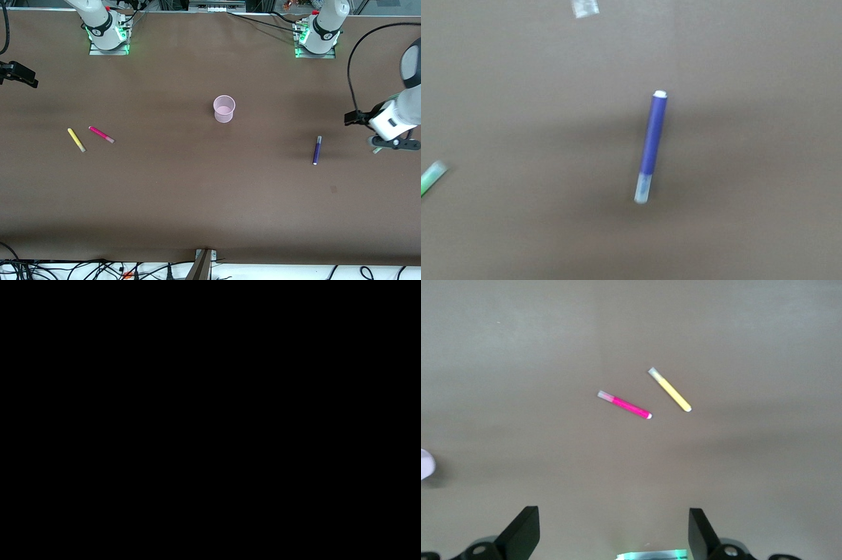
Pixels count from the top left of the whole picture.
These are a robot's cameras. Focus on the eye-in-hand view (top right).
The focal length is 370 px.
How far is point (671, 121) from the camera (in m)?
0.421
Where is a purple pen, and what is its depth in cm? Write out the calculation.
Pixel: (651, 148)
Edges: (640, 202), (661, 90)
Span in the image = √((661 - 640)² + (202 - 90)²) = 114 px
Real span ≈ 13.5 cm
Depth = focal length · real span / span in the image = 370 · 13.5 / 114 = 43.8 cm
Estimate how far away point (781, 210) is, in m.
0.456
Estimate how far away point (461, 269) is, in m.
0.473
